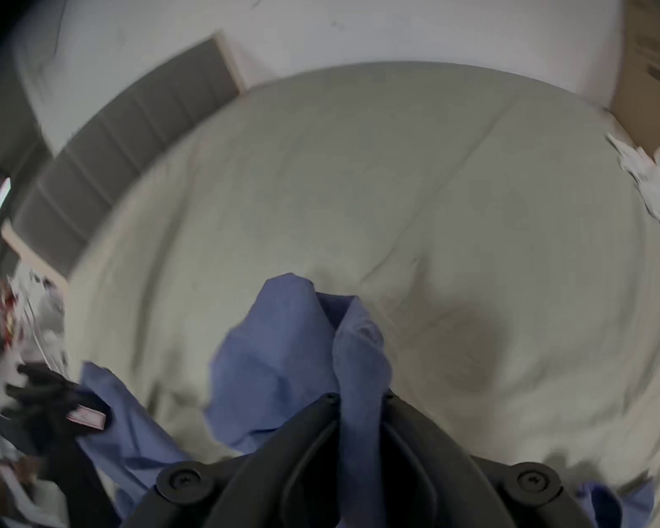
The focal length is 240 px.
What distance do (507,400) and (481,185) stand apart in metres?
0.183

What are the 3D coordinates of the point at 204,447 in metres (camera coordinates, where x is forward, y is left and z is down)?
(0.134, 0.102, 0.136)

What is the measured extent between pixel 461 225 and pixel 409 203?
0.049m

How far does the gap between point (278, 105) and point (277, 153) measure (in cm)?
29.7

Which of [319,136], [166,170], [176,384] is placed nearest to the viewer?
[176,384]

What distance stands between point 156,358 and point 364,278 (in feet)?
0.730

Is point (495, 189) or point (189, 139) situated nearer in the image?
point (495, 189)

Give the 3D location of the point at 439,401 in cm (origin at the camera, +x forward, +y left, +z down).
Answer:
(11.1, -6.0, 7.7)

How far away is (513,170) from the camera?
18.9cm

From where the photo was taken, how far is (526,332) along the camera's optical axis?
11.2 cm

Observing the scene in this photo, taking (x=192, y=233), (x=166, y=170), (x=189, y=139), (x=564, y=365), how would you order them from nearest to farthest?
(x=564, y=365) < (x=192, y=233) < (x=166, y=170) < (x=189, y=139)

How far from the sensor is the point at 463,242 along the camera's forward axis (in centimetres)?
16.1

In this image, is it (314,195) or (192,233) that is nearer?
(314,195)

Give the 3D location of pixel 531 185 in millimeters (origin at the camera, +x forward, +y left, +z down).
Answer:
(173, -193, -84)

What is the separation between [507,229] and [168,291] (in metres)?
0.340

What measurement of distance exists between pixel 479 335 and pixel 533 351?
0.038 metres

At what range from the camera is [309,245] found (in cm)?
20.2

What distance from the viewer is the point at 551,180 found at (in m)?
0.169

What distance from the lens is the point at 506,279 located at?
0.135 meters

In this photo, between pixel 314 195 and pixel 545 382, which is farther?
pixel 314 195

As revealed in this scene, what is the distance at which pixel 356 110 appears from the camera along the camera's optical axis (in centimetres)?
35.1

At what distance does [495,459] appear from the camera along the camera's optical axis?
0.079m

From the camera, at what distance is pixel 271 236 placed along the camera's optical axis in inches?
8.80
